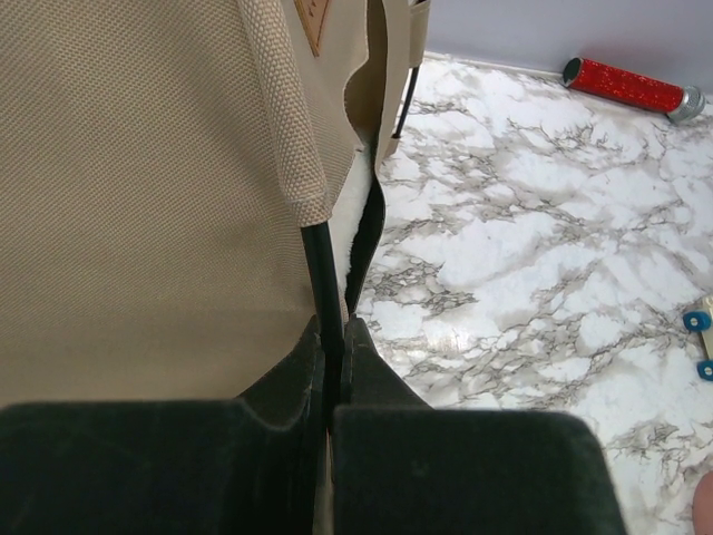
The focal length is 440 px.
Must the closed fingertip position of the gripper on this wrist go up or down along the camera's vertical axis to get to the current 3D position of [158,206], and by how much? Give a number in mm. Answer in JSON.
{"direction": "up", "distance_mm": 39}

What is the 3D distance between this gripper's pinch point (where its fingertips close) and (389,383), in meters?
0.062

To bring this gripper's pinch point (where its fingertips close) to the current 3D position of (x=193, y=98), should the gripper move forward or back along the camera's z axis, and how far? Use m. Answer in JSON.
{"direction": "back", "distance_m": 0.034}

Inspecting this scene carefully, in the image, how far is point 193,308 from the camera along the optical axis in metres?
0.162

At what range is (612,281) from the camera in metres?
0.565

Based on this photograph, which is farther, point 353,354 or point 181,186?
point 181,186

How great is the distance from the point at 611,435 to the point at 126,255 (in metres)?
0.550

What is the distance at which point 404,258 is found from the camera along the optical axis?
0.484m

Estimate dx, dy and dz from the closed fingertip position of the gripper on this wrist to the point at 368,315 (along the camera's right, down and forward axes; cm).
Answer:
(1.5, 2.6, 30.4)

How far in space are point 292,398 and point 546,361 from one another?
0.486m

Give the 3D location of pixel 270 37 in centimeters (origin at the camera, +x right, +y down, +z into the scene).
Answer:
(-1.9, -5.1, 9.4)

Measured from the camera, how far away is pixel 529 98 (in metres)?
0.609

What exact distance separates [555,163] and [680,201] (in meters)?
0.225

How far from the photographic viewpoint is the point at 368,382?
0.293ft

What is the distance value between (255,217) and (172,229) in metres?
0.030

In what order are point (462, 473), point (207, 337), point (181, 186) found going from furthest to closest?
point (207, 337), point (181, 186), point (462, 473)

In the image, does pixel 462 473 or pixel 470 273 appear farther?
pixel 470 273

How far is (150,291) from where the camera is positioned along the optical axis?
158 mm

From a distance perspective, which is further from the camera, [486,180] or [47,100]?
[486,180]

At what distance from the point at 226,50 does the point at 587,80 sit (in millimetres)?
667

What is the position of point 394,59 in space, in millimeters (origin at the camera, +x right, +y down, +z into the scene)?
(25, -147, 300)

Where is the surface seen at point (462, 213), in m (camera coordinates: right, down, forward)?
(0.124, -0.071, 0.523)

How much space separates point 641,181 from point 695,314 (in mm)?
202

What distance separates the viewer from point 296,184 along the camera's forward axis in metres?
0.099

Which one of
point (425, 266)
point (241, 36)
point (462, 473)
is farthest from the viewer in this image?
point (425, 266)

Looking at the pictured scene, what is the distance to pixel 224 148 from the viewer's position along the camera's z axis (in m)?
0.123

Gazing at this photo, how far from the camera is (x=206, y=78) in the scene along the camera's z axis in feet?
0.364
